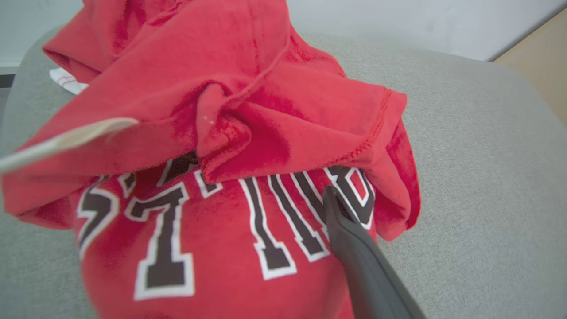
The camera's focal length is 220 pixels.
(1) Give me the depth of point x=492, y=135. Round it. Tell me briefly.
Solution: Maybe 23cm.
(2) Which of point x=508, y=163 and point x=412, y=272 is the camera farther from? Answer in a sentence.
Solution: That's point x=508, y=163.
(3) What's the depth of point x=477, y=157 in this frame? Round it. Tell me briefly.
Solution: 21cm from the camera.
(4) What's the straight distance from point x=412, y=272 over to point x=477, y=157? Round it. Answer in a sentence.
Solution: It's about 15cm.
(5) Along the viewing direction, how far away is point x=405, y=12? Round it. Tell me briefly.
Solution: Somewhere near 48cm.
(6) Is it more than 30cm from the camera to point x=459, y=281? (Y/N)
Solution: N
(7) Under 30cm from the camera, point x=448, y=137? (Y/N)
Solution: Y
